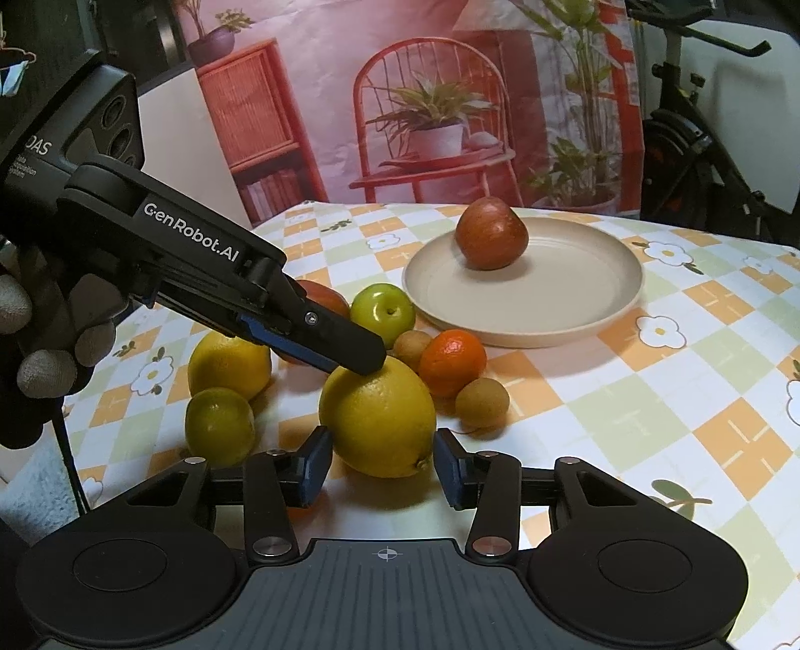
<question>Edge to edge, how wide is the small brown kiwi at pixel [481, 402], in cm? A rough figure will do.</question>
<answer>The small brown kiwi at pixel [481, 402]: about 3 cm.</answer>
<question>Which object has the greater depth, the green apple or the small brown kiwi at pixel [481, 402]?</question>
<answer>Farther: the green apple</answer>
